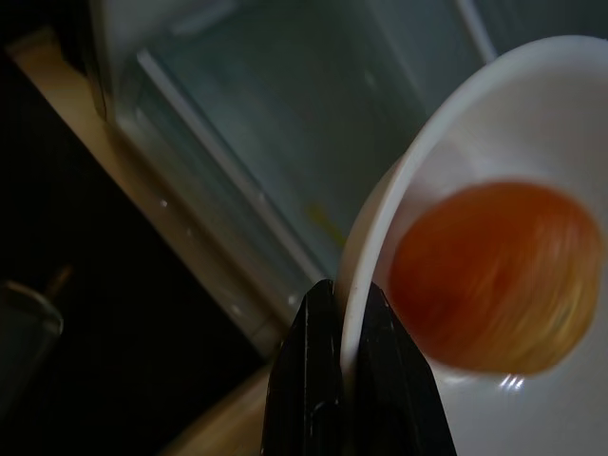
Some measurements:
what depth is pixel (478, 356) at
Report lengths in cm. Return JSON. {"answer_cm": 12.0}
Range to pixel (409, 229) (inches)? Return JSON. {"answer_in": 4.8}
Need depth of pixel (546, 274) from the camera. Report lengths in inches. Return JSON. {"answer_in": 4.1}
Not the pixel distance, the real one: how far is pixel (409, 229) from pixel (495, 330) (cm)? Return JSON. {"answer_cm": 3.8}
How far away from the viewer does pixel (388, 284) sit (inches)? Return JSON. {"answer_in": 4.8}
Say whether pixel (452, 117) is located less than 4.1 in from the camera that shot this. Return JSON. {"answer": true}
